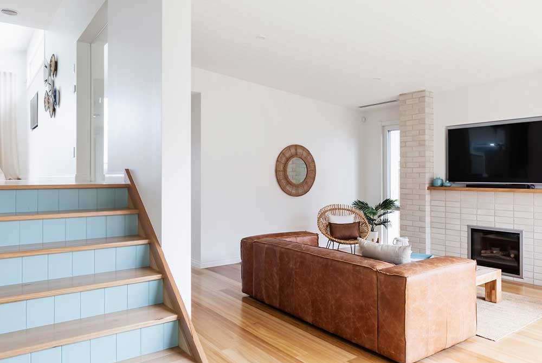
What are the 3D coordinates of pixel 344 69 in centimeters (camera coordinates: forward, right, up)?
(497, 92, 140)

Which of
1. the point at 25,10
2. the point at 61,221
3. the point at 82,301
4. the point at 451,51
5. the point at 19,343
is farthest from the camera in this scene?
the point at 25,10

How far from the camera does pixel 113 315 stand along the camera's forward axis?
2.09 m

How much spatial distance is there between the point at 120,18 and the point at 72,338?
7.80ft

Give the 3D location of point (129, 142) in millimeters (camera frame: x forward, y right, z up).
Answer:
(2907, -1044, 286)

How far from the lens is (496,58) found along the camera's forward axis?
4.33 metres

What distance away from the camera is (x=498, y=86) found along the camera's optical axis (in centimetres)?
509

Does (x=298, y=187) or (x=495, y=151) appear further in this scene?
(x=298, y=187)

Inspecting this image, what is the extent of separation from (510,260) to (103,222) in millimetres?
4782

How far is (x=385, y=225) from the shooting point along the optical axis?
21.2 feet

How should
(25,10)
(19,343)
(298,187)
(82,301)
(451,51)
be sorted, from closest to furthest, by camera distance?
(19,343), (82,301), (451,51), (25,10), (298,187)

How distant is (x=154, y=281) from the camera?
7.41ft

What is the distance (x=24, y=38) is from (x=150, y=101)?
19.7ft

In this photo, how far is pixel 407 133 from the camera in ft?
19.4

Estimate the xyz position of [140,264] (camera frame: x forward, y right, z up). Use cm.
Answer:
(243, -81, -52)

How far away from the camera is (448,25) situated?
3.55 meters

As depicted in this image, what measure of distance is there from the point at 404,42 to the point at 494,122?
204 cm

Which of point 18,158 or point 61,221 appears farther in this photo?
point 18,158

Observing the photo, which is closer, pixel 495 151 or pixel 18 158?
pixel 495 151

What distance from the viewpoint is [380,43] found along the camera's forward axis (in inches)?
160

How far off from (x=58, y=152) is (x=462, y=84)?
534cm

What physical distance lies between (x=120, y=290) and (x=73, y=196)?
2.95 ft

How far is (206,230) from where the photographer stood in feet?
17.7
